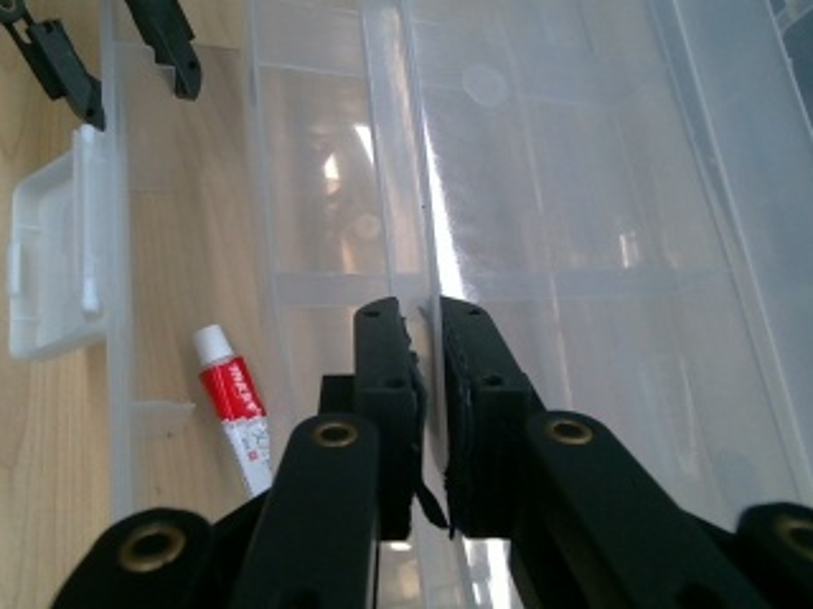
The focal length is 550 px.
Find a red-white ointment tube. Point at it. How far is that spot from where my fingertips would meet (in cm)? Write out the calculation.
Where the fingertips would meet: pixel (413, 337), depth ≈ 11.2 cm
Red-white ointment tube: pixel (227, 379), depth ≈ 24.2 cm
Forward = object depth − fingertip depth = 24.2 − 11.2 = 13.0 cm
Right of the fingertips ≈ -7.1 cm
Down from the fingertips ≈ 2.6 cm
Straight-line distance = √(forward² + right² + down²) = √(13.0² + (-7.1)² + 2.6²) = 15.0 cm
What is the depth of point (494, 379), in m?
0.082
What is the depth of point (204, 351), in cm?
24.7
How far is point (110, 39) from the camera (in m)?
0.187
